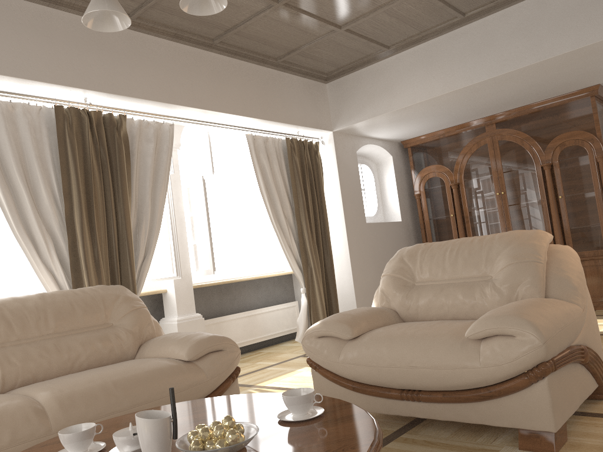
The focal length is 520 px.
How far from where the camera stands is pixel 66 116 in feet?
12.2

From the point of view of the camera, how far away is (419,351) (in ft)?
7.87

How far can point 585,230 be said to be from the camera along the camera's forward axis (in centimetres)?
553

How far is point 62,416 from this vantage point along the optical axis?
2.13m

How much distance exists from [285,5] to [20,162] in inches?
89.3

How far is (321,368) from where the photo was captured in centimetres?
281

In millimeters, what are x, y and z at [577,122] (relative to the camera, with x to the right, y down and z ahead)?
(2928, -1097, 5542)

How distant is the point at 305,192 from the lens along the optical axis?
5.53 m

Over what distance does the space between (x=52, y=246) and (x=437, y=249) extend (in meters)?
2.54

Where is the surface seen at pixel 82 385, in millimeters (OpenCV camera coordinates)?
(-965, 701, 2297)

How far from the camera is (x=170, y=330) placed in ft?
15.2

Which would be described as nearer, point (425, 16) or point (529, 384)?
point (529, 384)

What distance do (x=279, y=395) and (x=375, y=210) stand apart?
498 cm

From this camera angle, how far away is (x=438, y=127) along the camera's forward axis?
20.9ft

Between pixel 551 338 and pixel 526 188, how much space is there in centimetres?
420

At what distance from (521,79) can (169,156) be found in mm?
3275

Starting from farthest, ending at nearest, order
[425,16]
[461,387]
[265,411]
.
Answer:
[425,16] → [461,387] → [265,411]

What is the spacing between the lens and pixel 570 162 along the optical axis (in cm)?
559

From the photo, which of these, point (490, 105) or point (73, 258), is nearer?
point (73, 258)

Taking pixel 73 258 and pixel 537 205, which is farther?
pixel 537 205

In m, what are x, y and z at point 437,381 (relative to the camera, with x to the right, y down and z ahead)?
(0.61, 0.69, 2.33)

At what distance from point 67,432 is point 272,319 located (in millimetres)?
4320

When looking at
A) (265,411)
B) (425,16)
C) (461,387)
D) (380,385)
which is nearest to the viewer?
(265,411)
